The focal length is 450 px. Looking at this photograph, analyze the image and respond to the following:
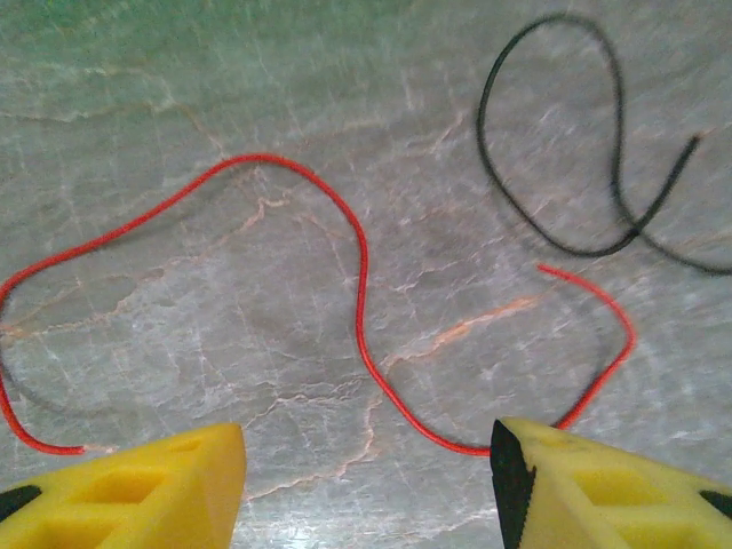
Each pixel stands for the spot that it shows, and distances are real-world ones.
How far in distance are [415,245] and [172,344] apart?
0.395 ft

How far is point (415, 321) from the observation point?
21.0cm

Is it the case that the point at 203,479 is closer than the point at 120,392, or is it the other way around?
the point at 203,479

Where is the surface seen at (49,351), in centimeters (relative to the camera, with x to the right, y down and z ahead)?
(-13.7, 3.4, 19.7)

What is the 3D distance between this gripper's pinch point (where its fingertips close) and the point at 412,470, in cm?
12.5

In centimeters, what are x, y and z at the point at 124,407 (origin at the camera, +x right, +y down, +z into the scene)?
(-10.4, 5.8, 19.7)

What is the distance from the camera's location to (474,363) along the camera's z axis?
0.211 meters

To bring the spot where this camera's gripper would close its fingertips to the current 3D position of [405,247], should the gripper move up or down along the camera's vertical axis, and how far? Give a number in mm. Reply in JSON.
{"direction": "up", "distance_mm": 48}

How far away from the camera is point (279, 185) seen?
0.694ft

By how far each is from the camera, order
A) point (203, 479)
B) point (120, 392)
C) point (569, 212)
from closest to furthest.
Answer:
1. point (203, 479)
2. point (120, 392)
3. point (569, 212)

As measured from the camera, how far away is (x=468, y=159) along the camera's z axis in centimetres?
22.0

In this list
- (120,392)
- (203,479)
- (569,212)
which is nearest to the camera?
(203,479)

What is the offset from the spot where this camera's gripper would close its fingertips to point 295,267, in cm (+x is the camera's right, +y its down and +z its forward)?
(-3.1, -3.9, 11.5)

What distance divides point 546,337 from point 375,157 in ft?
0.390

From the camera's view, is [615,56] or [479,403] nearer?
[479,403]

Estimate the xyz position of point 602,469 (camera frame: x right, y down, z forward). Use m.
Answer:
(0.037, 0.030, 0.069)

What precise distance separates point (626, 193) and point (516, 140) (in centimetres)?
6.2

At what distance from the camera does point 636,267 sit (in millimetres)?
221

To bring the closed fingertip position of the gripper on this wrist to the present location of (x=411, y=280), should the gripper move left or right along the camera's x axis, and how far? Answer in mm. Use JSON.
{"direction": "right", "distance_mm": 23}

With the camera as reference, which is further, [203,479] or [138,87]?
[138,87]

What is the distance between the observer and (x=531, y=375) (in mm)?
212

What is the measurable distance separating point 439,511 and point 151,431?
13.4 cm

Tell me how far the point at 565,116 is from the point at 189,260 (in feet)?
0.647

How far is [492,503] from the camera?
0.205 m

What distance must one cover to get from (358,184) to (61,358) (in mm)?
155

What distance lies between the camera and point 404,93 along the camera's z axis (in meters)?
0.220

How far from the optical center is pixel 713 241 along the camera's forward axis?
22.6 cm
